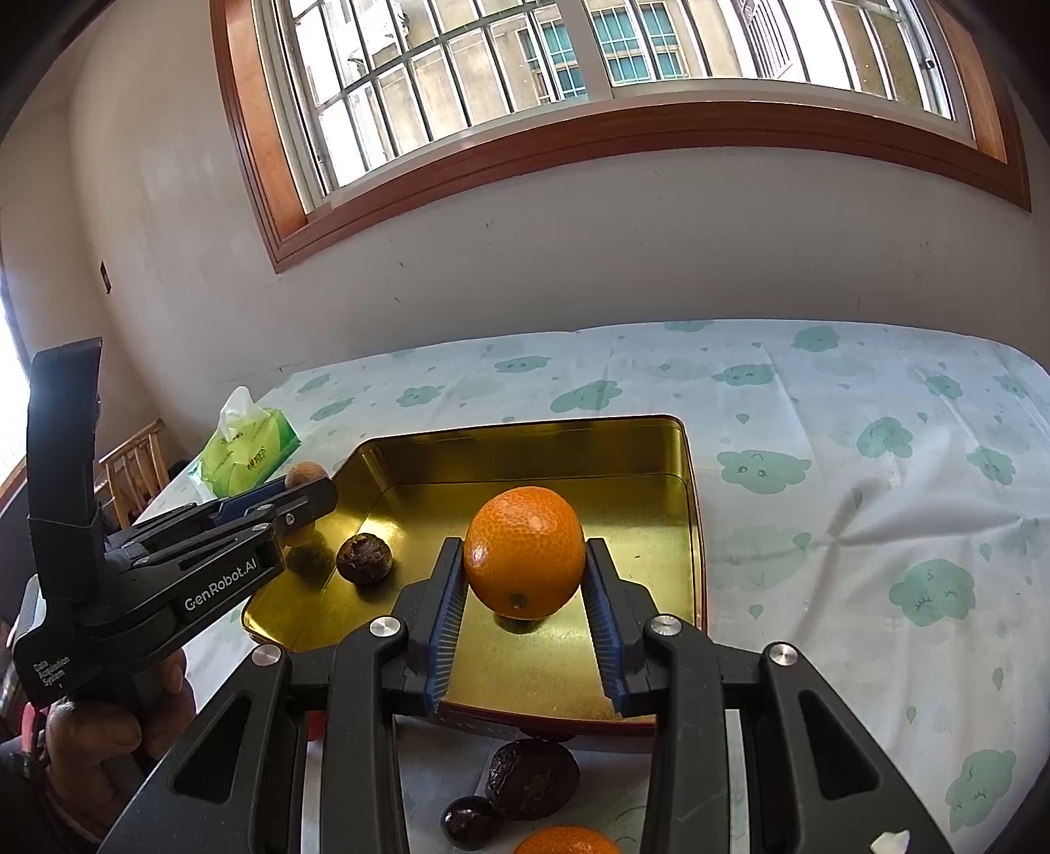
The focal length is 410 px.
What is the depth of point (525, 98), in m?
0.58
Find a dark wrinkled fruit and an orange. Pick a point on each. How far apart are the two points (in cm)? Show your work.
Dark wrinkled fruit: pixel (533, 778), depth ≈ 11.2 cm
Orange: pixel (523, 550), depth ≈ 10.3 cm
Difference across the image ≈ 9.5 cm
Depth difference = 11.2 - 10.3 = 0.9 cm
Straight-line distance = sqrt(difference across the image^2 + depth difference^2) = sqrt(9.5^2 + 0.9^2) = 9.5 cm
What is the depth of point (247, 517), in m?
0.13
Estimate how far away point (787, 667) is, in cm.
5.9
